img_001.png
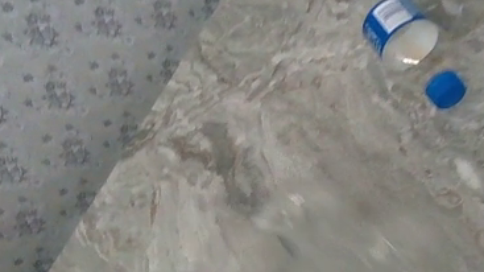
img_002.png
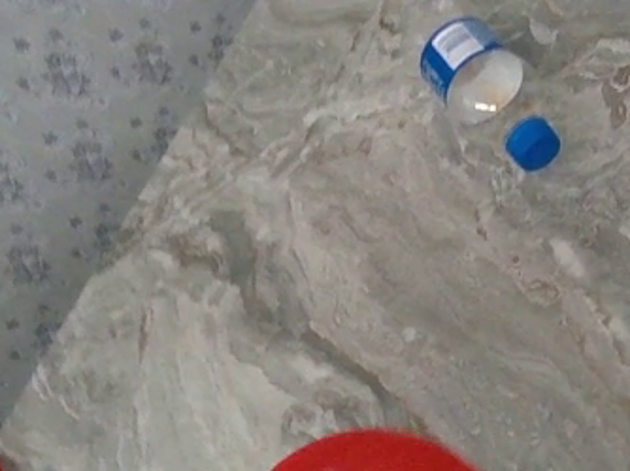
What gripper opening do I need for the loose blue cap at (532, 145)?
3.0 centimeters wide.
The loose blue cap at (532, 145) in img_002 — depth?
44.8 centimeters or so.
